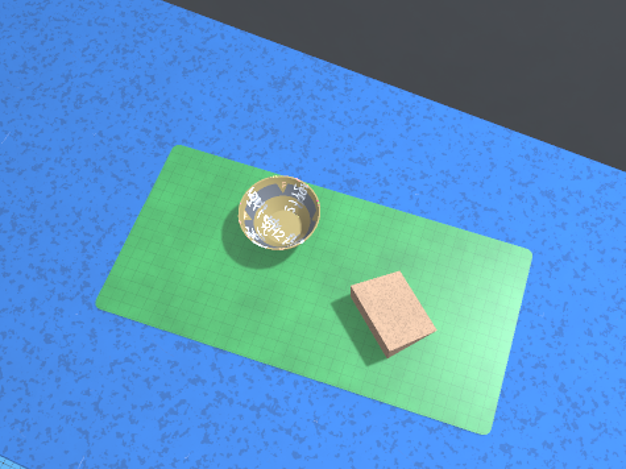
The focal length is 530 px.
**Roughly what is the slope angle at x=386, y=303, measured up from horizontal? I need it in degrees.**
32

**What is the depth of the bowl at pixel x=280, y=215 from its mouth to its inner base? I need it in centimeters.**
4.3

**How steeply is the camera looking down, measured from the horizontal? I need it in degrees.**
66

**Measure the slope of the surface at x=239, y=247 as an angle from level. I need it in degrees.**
0

